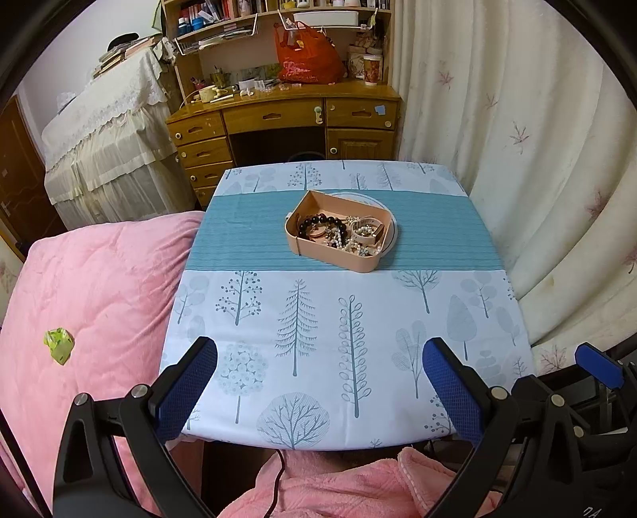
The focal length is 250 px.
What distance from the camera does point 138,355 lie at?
1.557 ft

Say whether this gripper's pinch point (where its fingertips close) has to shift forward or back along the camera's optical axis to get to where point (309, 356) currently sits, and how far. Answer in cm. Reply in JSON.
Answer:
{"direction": "forward", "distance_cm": 21.8}

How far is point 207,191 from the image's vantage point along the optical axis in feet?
4.468

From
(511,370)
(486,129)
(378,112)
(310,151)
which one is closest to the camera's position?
(511,370)

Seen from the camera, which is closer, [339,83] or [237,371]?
[237,371]

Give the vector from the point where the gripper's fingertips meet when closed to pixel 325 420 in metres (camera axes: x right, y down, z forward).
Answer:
(0.012, 0.173, 0.162)

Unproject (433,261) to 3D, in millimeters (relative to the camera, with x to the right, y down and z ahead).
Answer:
(222, -17, 431)

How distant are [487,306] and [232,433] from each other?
473mm

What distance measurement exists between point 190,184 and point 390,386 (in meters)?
1.612

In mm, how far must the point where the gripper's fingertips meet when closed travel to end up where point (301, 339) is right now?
245

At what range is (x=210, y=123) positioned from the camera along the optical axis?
992 millimetres

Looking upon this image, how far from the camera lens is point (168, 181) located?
120.6cm

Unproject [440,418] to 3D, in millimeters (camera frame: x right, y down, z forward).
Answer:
(179, 215, 275)

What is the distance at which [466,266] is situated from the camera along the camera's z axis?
41.9 centimetres

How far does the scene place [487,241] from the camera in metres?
0.452

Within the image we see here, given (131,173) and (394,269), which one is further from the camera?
(131,173)

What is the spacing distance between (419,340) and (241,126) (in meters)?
1.187

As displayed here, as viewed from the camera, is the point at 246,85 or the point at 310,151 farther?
the point at 310,151

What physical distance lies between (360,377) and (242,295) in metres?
0.240

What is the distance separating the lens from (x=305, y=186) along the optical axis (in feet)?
1.886

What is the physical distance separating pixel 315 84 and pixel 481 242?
111.0 centimetres

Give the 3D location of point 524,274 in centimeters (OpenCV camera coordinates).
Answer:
(40.3, 0.9, 35.2)

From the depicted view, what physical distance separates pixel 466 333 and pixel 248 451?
0.919 meters

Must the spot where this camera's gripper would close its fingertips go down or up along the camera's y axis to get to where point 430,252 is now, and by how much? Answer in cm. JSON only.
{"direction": "up", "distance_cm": 7.0}

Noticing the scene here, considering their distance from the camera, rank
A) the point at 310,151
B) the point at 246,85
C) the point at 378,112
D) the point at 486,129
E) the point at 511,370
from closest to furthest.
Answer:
the point at 511,370, the point at 486,129, the point at 378,112, the point at 246,85, the point at 310,151

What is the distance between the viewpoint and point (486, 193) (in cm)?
46.2

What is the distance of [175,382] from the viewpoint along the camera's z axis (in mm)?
73
